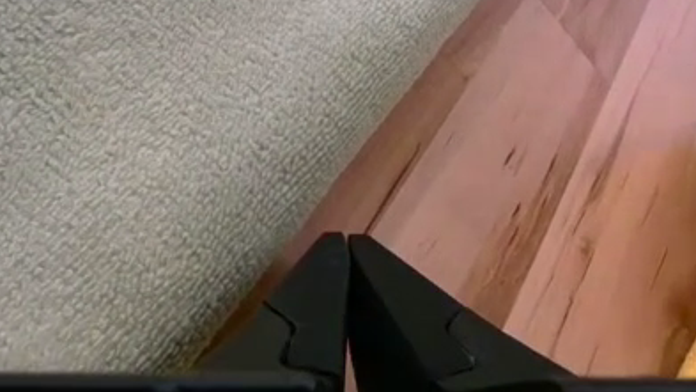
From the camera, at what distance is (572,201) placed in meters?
0.172

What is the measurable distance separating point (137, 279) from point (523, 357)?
0.212 feet

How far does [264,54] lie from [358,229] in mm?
43

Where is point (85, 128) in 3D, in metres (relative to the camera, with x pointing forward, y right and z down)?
(0.098, -0.047, -0.012)

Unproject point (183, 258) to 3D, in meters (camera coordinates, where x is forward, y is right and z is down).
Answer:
(0.103, -0.030, 0.011)

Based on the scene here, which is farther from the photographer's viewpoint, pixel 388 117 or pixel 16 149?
pixel 388 117

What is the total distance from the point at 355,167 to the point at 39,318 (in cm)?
7.2

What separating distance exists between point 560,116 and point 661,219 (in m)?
0.052

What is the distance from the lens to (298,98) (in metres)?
0.123

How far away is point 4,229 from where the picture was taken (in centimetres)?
8.8

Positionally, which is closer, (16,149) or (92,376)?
(92,376)

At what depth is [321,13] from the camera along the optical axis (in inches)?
5.16

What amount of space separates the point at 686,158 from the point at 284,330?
194 millimetres

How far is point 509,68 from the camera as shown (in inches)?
6.63

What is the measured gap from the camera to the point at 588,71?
19.0 cm

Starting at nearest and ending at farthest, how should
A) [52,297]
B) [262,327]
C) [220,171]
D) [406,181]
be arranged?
[262,327] → [52,297] → [220,171] → [406,181]

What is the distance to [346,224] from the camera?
0.127 metres

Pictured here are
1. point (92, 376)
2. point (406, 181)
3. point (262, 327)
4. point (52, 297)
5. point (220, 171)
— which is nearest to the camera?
point (92, 376)

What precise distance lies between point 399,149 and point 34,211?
81mm

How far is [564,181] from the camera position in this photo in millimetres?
171

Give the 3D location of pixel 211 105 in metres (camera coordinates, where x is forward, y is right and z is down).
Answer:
(0.112, -0.027, -0.018)

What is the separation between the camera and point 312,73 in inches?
4.97
